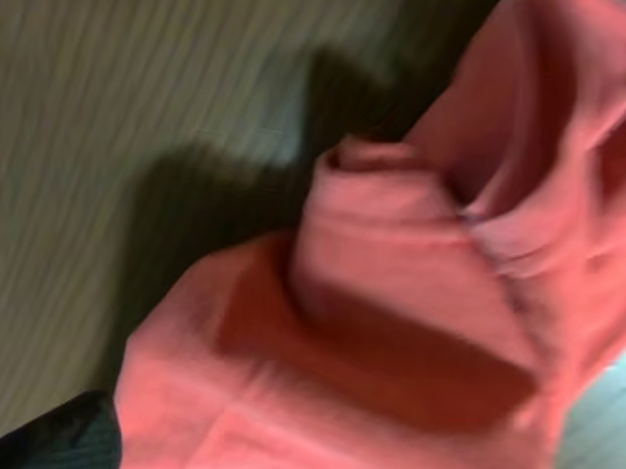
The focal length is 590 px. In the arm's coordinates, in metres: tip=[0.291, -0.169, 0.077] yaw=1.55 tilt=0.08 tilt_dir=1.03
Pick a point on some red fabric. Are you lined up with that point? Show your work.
Red fabric: pixel (368, 355)
Where the gripper would land: (377, 254)
Error right in the picture ≈ -0.002 m
Error up in the picture ≈ -0.027 m
Picture right, in the arm's axes = (cos(yaw), sin(yaw)) = (cos(1.55), sin(1.55)) = (0.021, 1.000)
Picture up, in the arm's axes = (-sin(yaw), cos(yaw)) = (-1.000, 0.021)
Move = error right * picture right + error up * picture up = -0.002 * (0.021, 1.000) + (-0.027) * (-1.000, 0.021) = (0.027, -0.003) m
New position = tip + move = (0.291, -0.169) + (0.027, -0.003) = (0.318, -0.172) m
Length of the move = sqrt(0.027^2 + (-0.003)^2) = 0.027 m
Lined up (within 0.02 m)? 0.027 >= 0.02, so no
